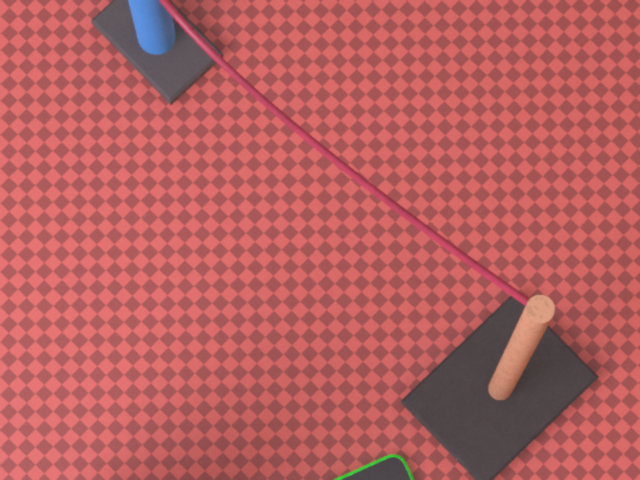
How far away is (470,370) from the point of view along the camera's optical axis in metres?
2.017

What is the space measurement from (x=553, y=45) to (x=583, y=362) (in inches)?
9.47

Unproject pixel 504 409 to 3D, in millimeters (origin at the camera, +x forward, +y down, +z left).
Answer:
(2012, 122, -133)

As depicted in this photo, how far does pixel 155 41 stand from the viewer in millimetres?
2022

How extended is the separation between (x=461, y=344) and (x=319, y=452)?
129 mm

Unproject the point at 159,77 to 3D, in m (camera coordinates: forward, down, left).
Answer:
(2.056, -0.120, 0.118)

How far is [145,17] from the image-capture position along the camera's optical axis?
1956 millimetres

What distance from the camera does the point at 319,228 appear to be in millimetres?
2051

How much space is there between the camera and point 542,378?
79.38 inches

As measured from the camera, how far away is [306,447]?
79.60 inches

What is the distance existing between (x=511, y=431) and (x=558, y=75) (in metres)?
0.270

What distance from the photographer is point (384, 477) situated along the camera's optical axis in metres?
2.010

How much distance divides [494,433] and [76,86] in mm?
401

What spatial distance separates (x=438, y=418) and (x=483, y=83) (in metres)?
0.254

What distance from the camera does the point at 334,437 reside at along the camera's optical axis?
6.638 feet

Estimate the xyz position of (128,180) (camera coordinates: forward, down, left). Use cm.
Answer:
(205.7, -4.4, 14.1)

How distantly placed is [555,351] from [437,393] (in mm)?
91

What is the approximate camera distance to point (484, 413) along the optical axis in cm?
201.2
